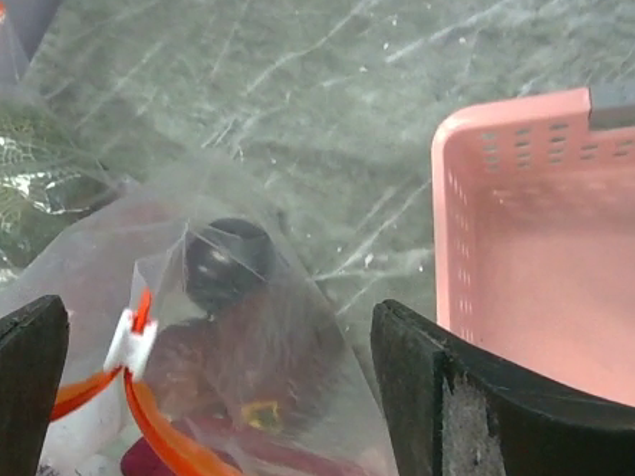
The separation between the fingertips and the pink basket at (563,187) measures 243 mm.
